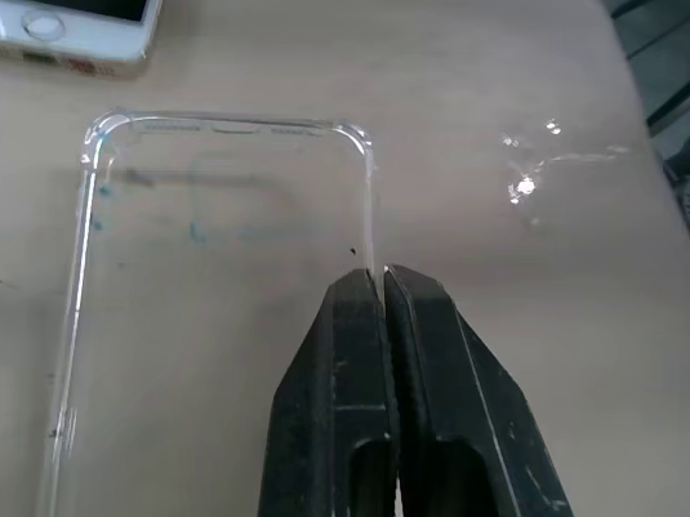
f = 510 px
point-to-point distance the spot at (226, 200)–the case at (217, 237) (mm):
11
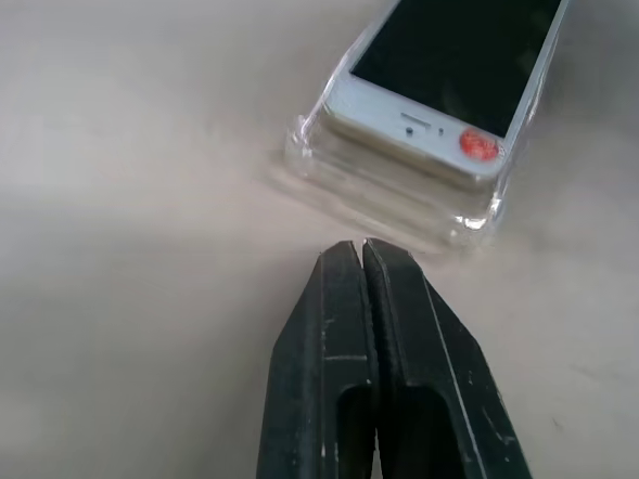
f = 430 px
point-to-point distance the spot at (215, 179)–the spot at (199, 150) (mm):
11
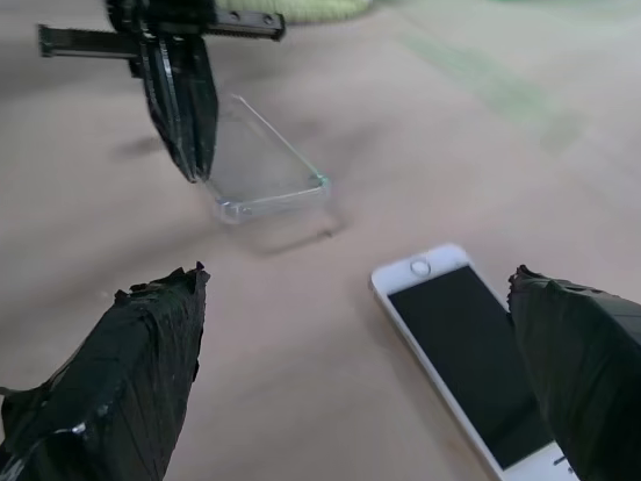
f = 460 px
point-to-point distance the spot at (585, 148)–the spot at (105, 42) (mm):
280
